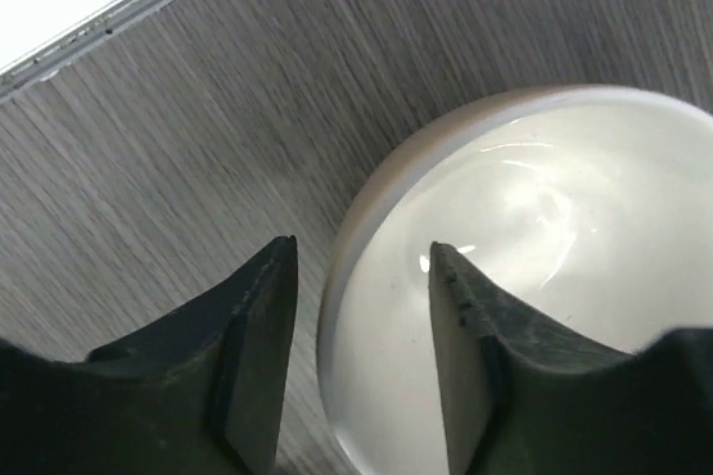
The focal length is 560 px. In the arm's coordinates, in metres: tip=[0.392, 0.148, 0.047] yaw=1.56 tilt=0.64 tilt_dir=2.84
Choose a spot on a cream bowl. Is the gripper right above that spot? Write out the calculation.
Cream bowl: pixel (591, 188)
Spot straight below the gripper: (343, 217)
Gap right in the picture ≈ 0.075 m
Gap up in the picture ≈ 0.010 m
Picture right, in the arm's axes = (cos(yaw), sin(yaw)) = (cos(1.56), sin(1.56)) = (0.011, 1.000)
Picture up, in the arm's axes = (-sin(yaw), cos(yaw)) = (-1.000, 0.011)
Move = gap right · picture right + gap up · picture up = 0.075 · (0.011, 1.000) + 0.010 · (-1.000, 0.011) = (-0.009, 0.075) m
Goal = tip + move = (0.392, 0.148) + (-0.009, 0.075) = (0.383, 0.223) m
Distance to move = √((-0.009)² + 0.075²) = 0.076 m
Lined up (within 0.02 m)? 0.076 ≥ 0.02, so no
